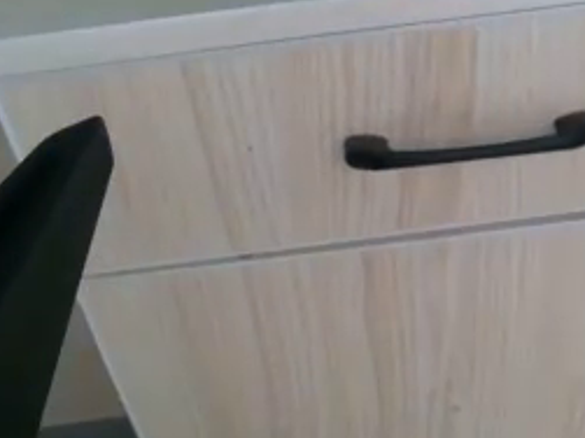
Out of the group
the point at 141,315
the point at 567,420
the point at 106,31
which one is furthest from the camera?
the point at 567,420

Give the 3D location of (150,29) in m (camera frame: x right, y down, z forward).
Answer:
(-0.061, -0.082, 0.328)

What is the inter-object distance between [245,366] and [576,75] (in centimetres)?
27.6

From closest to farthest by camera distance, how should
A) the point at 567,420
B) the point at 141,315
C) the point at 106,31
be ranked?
the point at 106,31 < the point at 141,315 < the point at 567,420

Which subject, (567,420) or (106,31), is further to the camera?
(567,420)

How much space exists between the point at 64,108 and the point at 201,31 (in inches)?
2.96

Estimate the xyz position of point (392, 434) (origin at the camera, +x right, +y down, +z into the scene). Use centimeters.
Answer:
(7.4, 15.8, 56.7)

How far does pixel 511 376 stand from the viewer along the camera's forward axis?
1.749ft

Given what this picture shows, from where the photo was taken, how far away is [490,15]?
0.33 metres

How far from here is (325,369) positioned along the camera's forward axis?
1.677ft

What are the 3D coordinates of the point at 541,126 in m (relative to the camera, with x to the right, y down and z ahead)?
(0.129, -0.048, 0.384)

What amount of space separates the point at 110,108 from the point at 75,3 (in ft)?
0.16

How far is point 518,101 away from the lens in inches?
14.58

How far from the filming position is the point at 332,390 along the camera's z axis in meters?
0.53

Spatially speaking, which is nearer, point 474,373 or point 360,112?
point 360,112

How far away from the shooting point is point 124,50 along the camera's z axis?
0.33m

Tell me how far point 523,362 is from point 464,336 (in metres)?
0.06

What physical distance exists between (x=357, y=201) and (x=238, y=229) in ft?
0.22

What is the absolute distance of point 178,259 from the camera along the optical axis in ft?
1.41

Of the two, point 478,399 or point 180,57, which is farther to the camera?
point 478,399

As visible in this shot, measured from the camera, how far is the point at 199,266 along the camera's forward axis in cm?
43.7

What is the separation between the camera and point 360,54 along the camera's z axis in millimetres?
344

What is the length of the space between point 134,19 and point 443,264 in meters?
0.23
